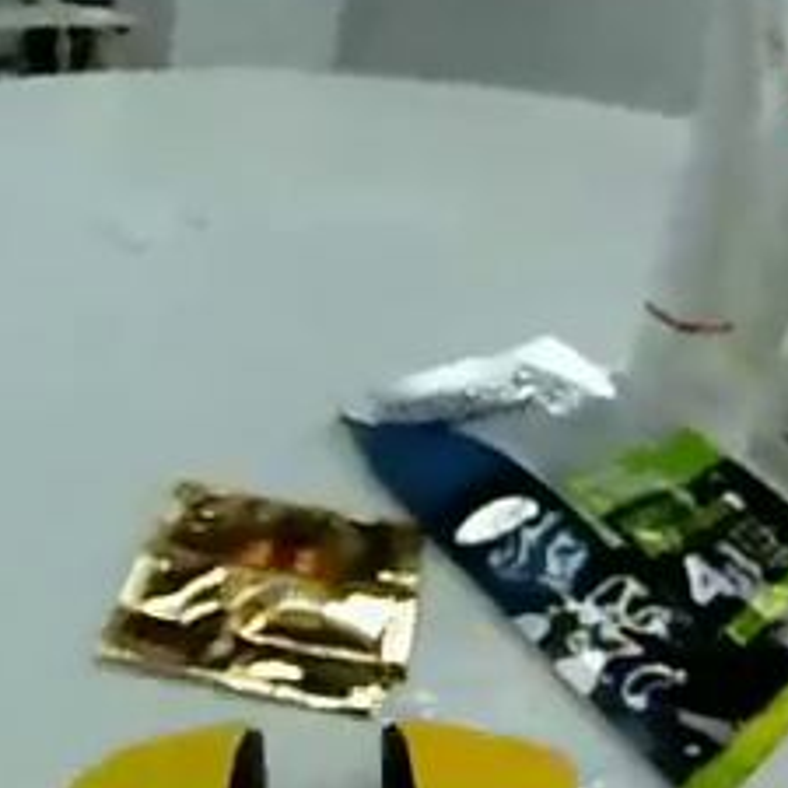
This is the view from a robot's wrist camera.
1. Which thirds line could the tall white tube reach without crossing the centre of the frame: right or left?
right
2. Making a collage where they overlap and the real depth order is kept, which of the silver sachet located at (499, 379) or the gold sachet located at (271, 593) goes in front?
the gold sachet
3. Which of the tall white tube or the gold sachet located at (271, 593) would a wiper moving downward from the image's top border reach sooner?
the tall white tube
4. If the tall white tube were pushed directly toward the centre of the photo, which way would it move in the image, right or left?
left
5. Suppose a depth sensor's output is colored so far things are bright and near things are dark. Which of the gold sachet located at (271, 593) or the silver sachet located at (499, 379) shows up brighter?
the silver sachet
